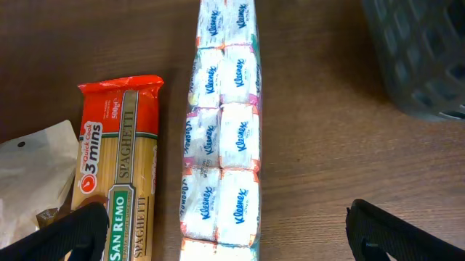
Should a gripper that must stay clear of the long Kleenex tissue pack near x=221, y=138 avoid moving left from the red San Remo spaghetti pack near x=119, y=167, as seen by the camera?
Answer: No
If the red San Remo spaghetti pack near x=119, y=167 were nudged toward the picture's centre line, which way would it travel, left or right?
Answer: Right
